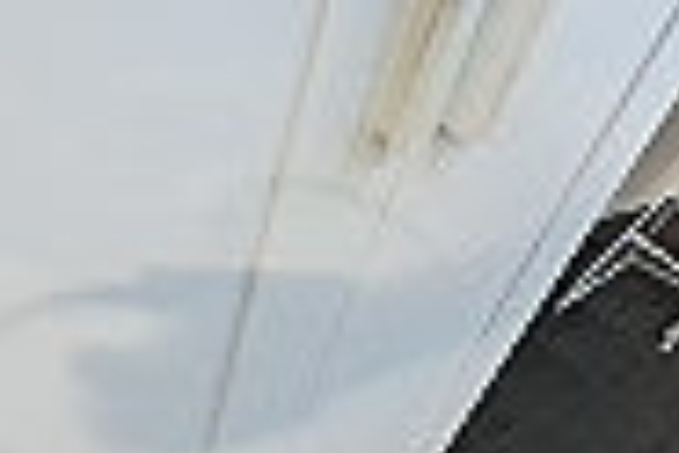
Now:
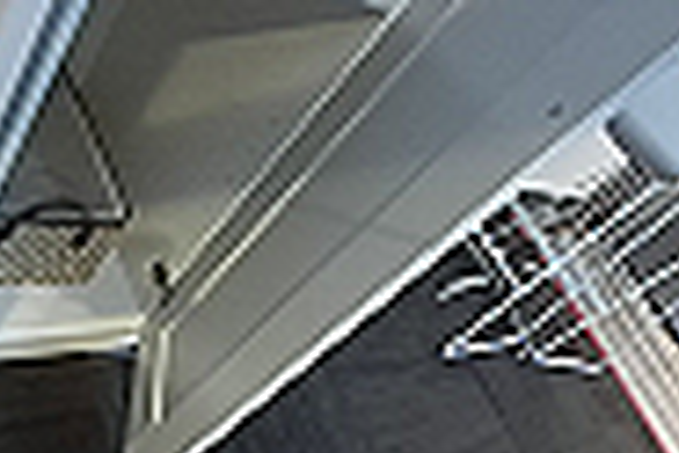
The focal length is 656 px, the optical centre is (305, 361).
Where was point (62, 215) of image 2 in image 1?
out of view
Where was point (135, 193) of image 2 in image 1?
hidden
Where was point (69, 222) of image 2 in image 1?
out of view
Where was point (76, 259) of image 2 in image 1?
out of view
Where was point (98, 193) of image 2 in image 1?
hidden
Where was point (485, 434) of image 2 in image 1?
out of view
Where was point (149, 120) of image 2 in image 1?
hidden
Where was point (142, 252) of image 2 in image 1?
out of view
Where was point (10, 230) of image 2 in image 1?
out of view
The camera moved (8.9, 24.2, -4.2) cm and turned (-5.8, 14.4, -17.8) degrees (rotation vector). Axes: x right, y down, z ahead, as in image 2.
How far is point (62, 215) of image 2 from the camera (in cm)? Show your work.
Same point in image 1: out of view, so can't triangulate
Depth ~ 103.4 cm
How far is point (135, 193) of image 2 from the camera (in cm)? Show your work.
Same point in image 1: hidden, so can't triangulate
Depth ~ 123.6 cm
